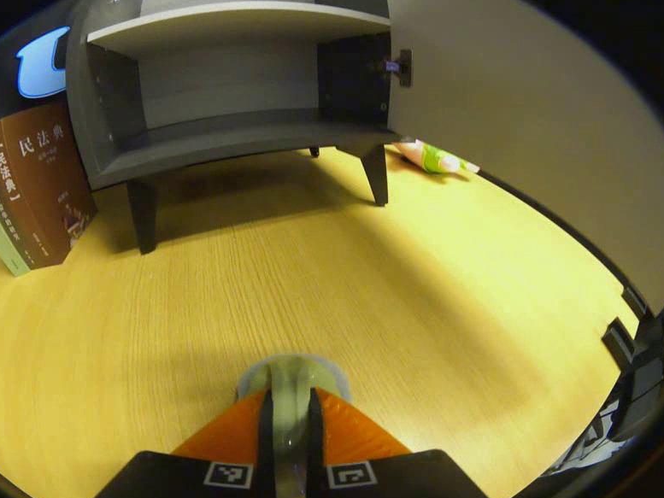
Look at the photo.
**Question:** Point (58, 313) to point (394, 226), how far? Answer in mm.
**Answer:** 434

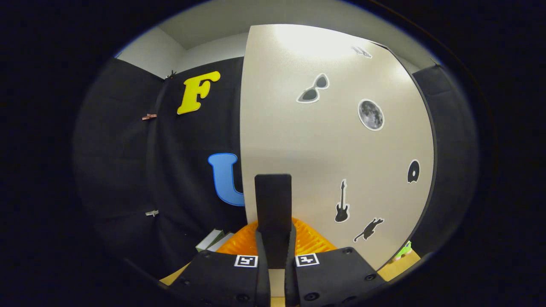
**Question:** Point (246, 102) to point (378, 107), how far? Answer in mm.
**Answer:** 181

